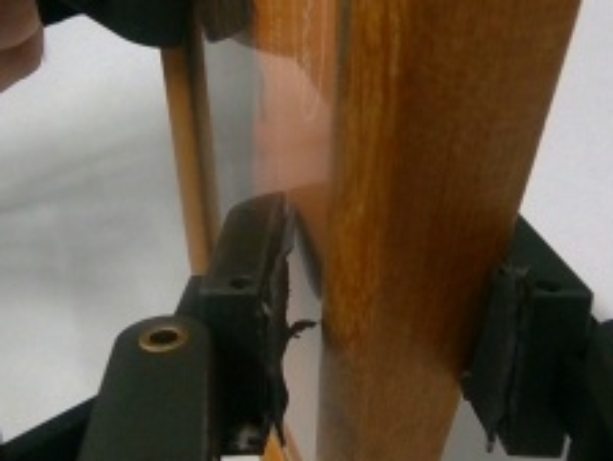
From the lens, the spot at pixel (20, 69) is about 22 centimetres away.
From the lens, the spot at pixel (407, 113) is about 6 centimetres away.
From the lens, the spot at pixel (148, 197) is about 30 centimetres away.
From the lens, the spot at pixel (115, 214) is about 30 centimetres away.
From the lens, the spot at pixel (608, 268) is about 22 centimetres away.
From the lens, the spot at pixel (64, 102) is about 39 centimetres away.
